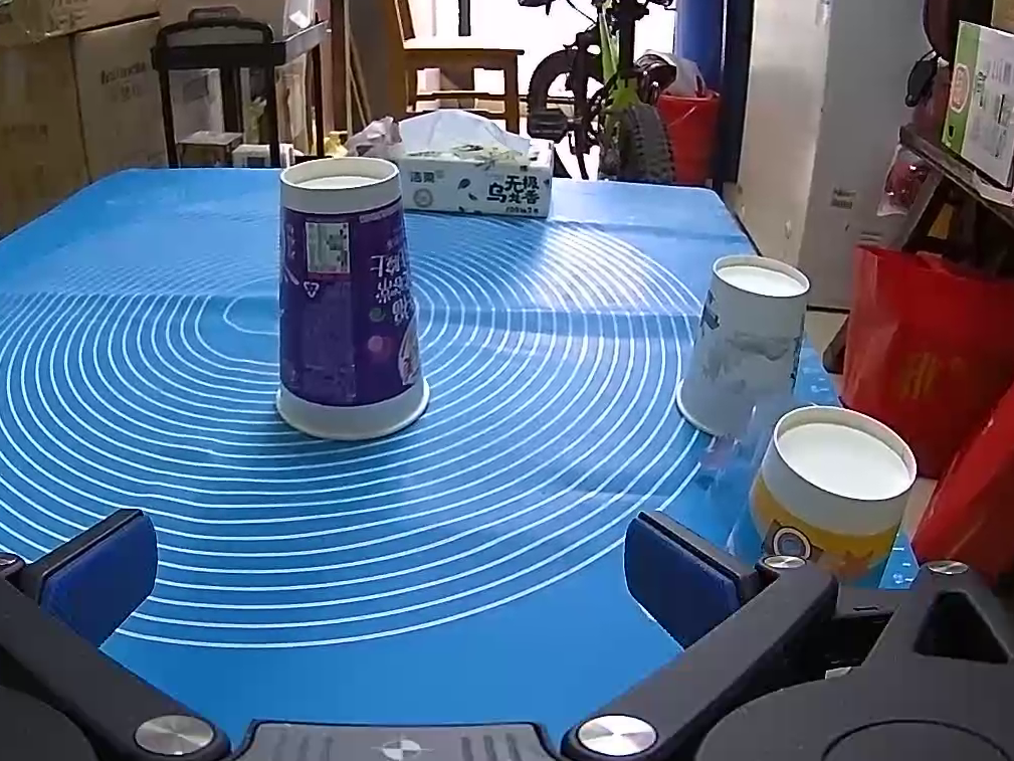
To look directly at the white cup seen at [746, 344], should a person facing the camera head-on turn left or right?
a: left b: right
a
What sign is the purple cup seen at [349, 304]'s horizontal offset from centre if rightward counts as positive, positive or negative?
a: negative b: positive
a
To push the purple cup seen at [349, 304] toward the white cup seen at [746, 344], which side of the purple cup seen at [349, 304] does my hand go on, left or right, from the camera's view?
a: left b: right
a
